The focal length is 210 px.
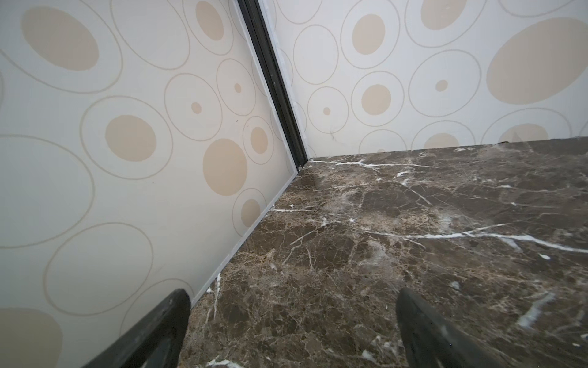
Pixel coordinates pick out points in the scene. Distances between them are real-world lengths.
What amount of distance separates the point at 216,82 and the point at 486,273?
0.463 m

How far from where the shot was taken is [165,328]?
0.077 m

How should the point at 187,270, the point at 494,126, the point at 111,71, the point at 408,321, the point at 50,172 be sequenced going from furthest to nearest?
the point at 494,126, the point at 187,270, the point at 111,71, the point at 50,172, the point at 408,321

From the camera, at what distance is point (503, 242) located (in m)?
0.213

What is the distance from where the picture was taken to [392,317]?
19.3cm

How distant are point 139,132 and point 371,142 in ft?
1.456

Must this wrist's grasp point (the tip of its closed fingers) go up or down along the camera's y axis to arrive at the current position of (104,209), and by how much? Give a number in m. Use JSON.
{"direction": "up", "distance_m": 0.022}

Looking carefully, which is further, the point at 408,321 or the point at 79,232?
the point at 79,232

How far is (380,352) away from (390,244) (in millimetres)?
113

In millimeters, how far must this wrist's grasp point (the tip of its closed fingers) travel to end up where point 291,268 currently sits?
192

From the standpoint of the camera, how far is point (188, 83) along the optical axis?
0.348 metres

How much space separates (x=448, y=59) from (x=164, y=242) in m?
0.536

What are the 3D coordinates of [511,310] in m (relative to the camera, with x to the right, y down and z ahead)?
(0.182, 0.097, 0.169)

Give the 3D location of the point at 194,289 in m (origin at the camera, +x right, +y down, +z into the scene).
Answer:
(-0.162, 0.165, 0.344)

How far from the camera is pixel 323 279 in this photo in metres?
0.250

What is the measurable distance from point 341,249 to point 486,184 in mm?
215

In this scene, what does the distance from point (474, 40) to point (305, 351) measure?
46.7 centimetres

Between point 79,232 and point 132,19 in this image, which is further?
point 132,19

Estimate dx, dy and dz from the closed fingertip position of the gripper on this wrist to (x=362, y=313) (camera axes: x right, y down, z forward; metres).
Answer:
(0.071, 0.069, 0.110)

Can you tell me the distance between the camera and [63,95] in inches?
9.09

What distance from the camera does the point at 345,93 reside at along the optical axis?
454mm

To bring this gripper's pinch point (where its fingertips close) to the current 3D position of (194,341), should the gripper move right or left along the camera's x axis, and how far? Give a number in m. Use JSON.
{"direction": "left", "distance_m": 0.114}

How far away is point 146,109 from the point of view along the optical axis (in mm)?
296

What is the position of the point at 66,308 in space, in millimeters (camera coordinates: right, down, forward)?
(-252, 130, 229)

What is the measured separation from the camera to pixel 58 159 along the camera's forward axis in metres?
0.227

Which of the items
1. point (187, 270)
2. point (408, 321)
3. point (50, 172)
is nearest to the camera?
point (408, 321)

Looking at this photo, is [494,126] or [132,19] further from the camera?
[494,126]
